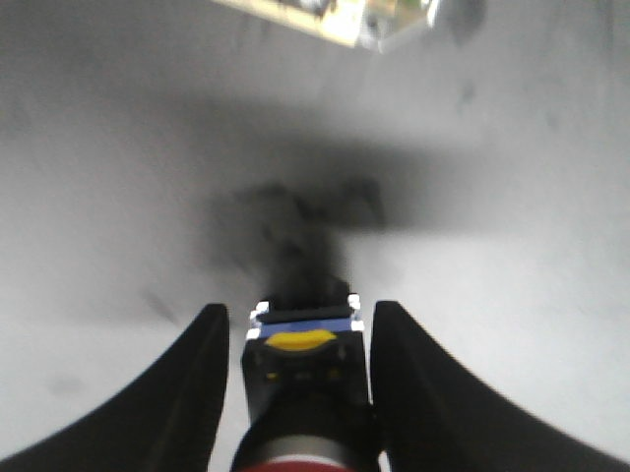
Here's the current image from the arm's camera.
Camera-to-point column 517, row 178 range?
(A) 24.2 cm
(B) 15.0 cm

B

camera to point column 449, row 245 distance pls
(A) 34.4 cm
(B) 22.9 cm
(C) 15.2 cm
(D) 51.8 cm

C

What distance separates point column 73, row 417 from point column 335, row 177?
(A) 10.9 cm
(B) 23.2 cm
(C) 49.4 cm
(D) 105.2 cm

A

